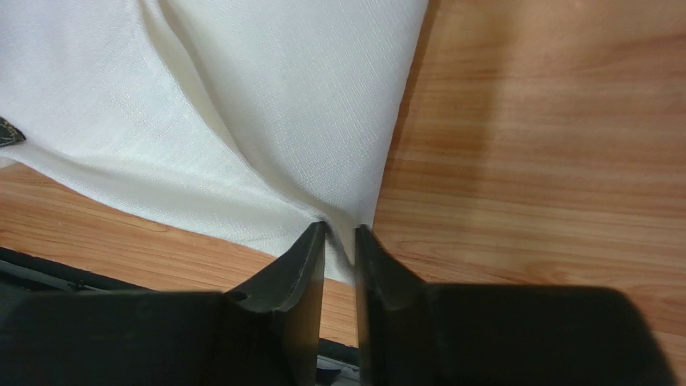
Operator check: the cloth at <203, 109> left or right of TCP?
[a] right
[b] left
[b] left
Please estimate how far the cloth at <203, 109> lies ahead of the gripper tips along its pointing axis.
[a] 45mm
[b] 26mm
[a] 45mm
